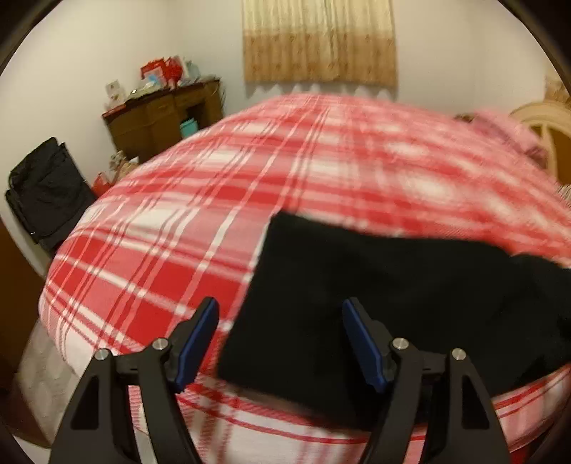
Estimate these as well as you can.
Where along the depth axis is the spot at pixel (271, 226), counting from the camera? 16.9 cm
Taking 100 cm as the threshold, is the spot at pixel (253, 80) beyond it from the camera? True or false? true
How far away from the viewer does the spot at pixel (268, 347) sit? 11.5 cm
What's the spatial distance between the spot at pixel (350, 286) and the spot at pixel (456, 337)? 8.5 cm
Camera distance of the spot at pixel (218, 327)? 13.3 cm
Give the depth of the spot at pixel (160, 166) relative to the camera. 32.3 cm
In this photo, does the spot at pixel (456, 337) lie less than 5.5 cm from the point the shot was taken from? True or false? false
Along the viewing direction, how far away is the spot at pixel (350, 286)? 13.7 cm
